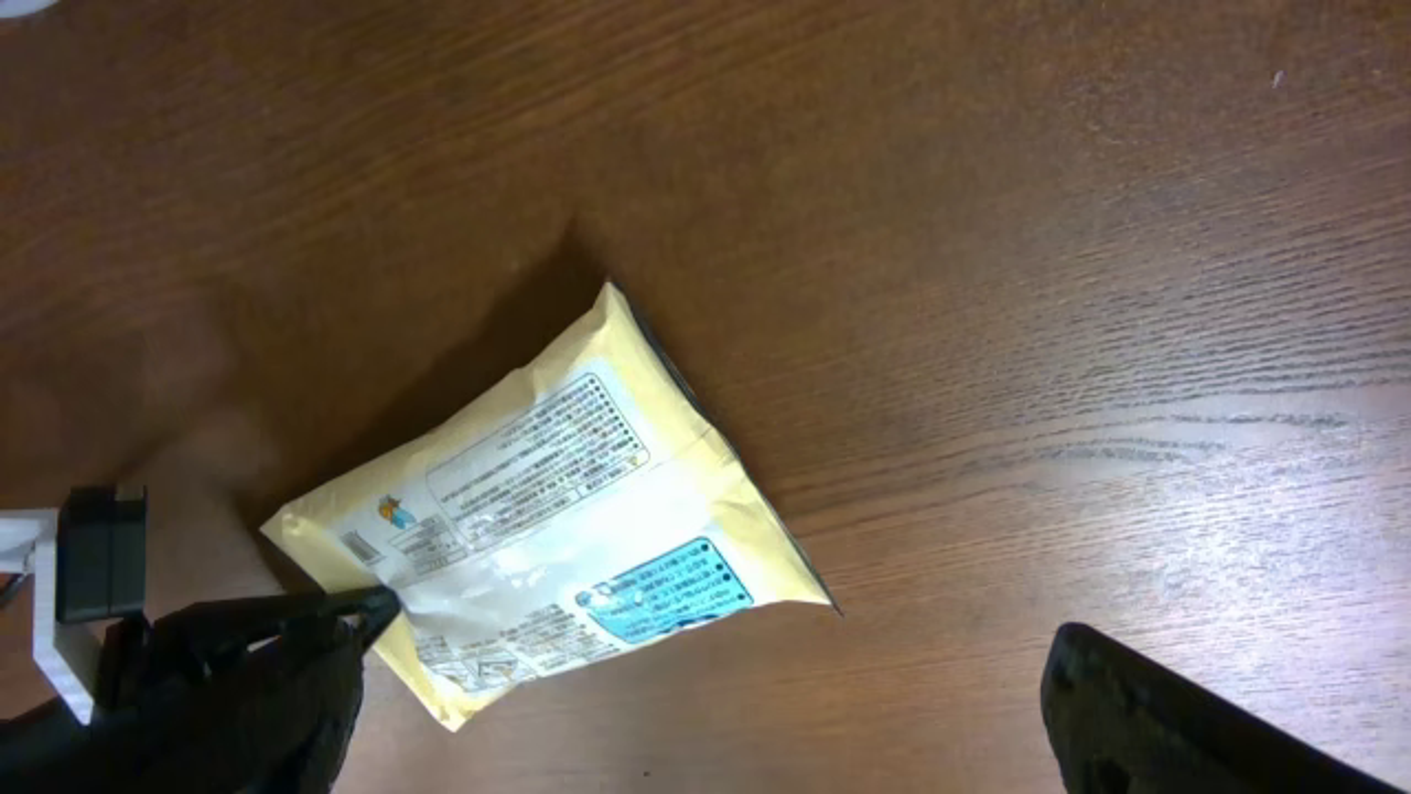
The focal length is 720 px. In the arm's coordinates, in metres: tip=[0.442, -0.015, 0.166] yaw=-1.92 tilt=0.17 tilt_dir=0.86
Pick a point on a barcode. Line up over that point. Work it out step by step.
Barcode: at (360, 548)
Spot straight below the gripper: (777, 320)
Gap right in the image ≈ -0.172 m
Gap up in the image ≈ -0.103 m
Image right, in the arm's axes = (cos(yaw), sin(yaw)) = (cos(-1.92), sin(-1.92)) = (-0.342, -0.940)
Image up, in the arm's axes = (-sin(yaw), cos(yaw)) = (0.940, -0.342)
Move = gap right × image right + gap up × image up = -0.172 × (-0.342, -0.940) + (-0.103) × (0.940, -0.342) = (-0.038, 0.197) m
Goal = tip + move = (0.442, -0.015) + (-0.038, 0.197) = (0.404, 0.182) m
Distance to move = √((-0.038)² + 0.197²) = 0.201 m
Lined up before the move (within 0.02 m)? 0.201 ≥ 0.02, so no
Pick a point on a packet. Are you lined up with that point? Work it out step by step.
Packet: at (565, 528)
Spot straight below the gripper: (777, 320)
Gap right in the image ≈ -0.078 m
Gap up in the image ≈ -0.082 m
Image right, in the arm's axes = (cos(yaw), sin(yaw)) = (cos(-1.92), sin(-1.92)) = (-0.342, -0.940)
Image up, in the arm's axes = (-sin(yaw), cos(yaw)) = (0.940, -0.342)
Move = gap right × image right + gap up × image up = -0.078 × (-0.342, -0.940) + (-0.082) × (0.940, -0.342) = (-0.050, 0.101) m
Goal = tip + move = (0.442, -0.015) + (-0.050, 0.101) = (0.392, 0.086) m
Distance to move = √((-0.050)² + 0.101²) = 0.113 m
Lined up (within 0.02 m)? 0.113 ≥ 0.02, so no
